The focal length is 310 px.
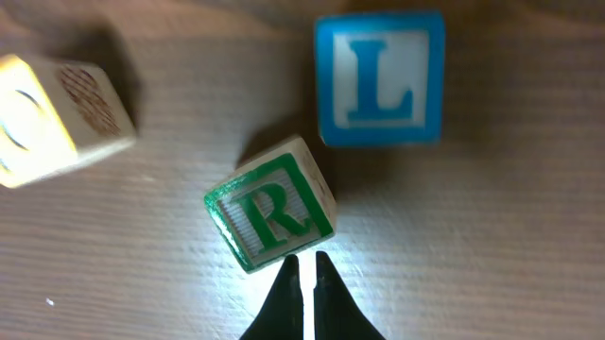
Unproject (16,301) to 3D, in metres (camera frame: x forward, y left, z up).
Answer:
(0.143, 0.132, -0.062)

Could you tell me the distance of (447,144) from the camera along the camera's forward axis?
0.350 feet

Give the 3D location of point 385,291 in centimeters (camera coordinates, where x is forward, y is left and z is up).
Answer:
(12.2, -3.4, -4.9)

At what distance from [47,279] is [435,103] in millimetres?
173

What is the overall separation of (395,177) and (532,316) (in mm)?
78

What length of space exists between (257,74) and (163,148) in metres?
0.047

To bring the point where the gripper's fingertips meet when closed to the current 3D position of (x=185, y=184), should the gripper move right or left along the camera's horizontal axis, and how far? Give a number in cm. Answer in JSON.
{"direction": "left", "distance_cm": 4.4}

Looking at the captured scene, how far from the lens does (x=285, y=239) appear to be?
0.295 feet

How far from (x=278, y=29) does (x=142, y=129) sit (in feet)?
0.207

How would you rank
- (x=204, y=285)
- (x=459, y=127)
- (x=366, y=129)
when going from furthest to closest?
1. (x=204, y=285)
2. (x=459, y=127)
3. (x=366, y=129)

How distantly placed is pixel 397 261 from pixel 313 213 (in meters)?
0.050

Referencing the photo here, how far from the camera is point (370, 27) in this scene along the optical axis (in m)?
0.073

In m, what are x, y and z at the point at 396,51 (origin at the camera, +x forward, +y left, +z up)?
(0.074, -0.023, 0.028)

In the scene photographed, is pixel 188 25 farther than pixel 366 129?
Yes

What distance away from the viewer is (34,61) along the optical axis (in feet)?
0.283

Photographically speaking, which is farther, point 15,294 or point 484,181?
point 15,294

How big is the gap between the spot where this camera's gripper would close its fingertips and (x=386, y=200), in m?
0.044

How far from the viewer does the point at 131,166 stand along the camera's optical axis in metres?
0.121

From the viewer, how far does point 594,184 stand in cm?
10.5

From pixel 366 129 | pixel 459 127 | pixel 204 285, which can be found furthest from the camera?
pixel 204 285

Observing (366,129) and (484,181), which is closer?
(366,129)

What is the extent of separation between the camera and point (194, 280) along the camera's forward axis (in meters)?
0.130

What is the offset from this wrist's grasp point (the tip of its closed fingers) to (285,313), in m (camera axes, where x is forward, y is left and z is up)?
(-0.033, 0.003, 0.005)

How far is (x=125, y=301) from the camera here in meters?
0.136

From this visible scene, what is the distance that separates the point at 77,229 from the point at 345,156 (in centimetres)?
11.7

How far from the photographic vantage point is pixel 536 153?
0.342 feet

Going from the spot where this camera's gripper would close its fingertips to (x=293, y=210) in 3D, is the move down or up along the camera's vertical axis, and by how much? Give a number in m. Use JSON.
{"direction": "up", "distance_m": 0.023}
